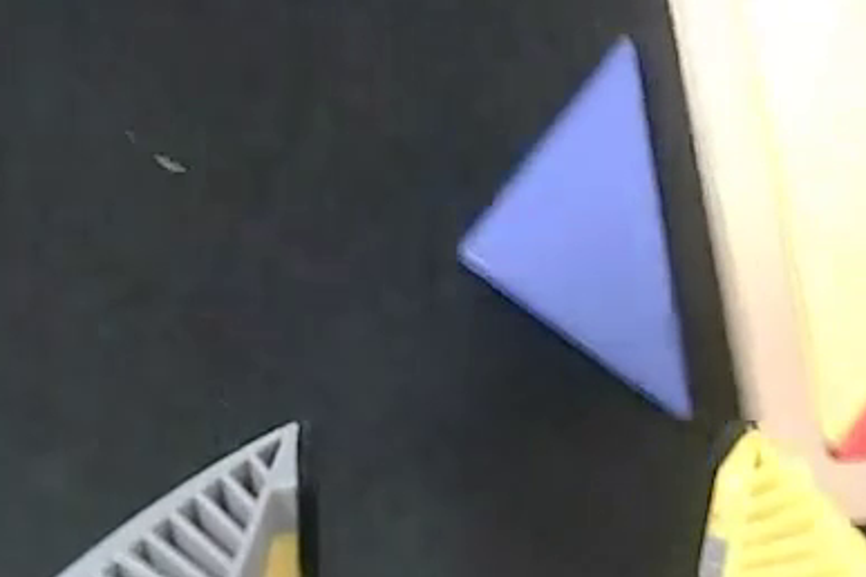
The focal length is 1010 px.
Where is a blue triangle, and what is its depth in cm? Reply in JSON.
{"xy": [571, 244], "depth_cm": 17.2}
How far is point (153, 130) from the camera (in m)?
0.187
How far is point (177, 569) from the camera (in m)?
0.102
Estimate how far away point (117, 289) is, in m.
0.184
